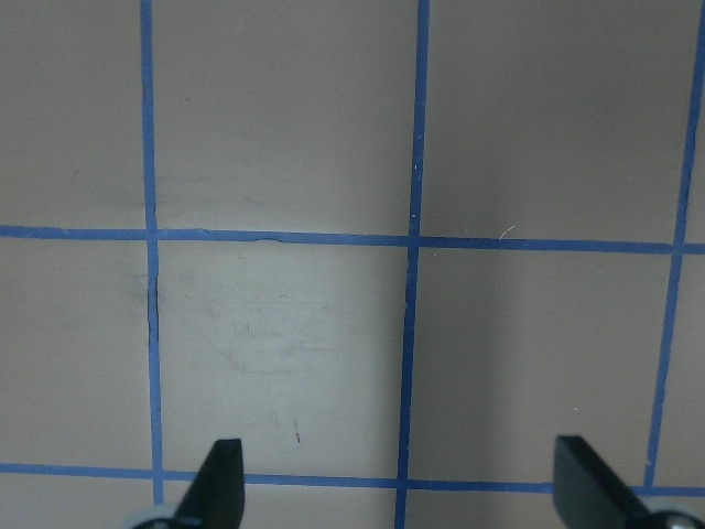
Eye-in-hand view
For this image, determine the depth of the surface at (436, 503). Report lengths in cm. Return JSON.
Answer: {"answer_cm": 50.3}
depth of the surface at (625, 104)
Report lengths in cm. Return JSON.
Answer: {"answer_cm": 44.7}
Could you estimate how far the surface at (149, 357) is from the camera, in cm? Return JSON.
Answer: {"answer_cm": 48.7}
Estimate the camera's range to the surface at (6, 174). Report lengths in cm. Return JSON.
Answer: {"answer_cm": 46.4}
